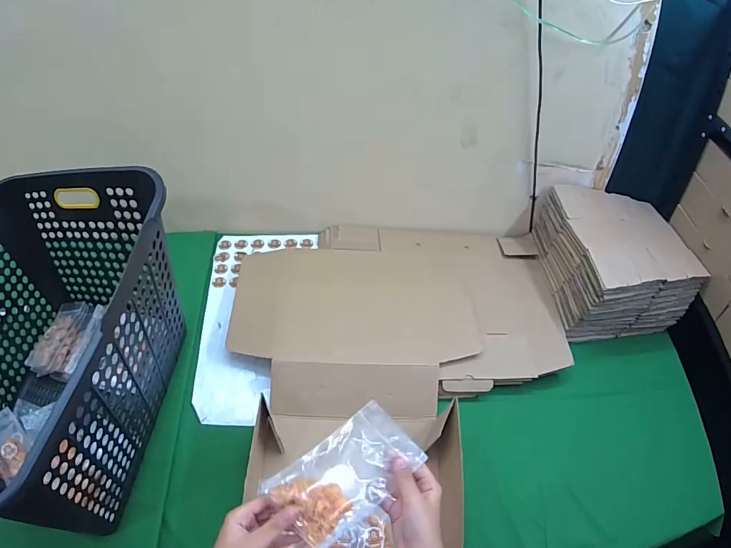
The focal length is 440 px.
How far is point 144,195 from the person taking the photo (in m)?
0.62

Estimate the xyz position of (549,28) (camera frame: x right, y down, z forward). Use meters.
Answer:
(0.384, -0.458, 0.689)

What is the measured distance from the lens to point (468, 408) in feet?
2.49

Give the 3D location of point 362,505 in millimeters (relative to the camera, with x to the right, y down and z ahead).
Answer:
(8, 247, 422)

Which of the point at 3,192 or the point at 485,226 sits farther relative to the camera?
the point at 485,226

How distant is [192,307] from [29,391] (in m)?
0.41

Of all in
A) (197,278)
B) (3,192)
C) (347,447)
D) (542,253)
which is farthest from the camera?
(542,253)

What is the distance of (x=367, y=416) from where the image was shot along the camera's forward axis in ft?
1.62

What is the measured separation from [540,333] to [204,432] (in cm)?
70.9

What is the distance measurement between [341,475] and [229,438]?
38.5cm

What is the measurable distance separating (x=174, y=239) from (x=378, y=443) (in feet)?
2.34

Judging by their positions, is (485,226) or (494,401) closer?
(494,401)

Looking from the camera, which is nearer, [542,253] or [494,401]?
[494,401]

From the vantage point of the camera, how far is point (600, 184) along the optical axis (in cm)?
101.8

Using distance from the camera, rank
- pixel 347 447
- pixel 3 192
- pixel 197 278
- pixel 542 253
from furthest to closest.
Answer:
pixel 542 253 > pixel 197 278 > pixel 3 192 > pixel 347 447

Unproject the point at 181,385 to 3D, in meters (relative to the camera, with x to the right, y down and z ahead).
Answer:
(-0.332, 0.208, 0.729)

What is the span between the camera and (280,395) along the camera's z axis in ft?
2.44

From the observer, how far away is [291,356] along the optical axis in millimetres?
766

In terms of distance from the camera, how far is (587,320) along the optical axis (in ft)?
2.86

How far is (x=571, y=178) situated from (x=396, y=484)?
2.865ft

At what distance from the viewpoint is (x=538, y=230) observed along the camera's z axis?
1072 millimetres

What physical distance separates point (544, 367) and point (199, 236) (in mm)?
829

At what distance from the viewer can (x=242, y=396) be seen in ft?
2.47
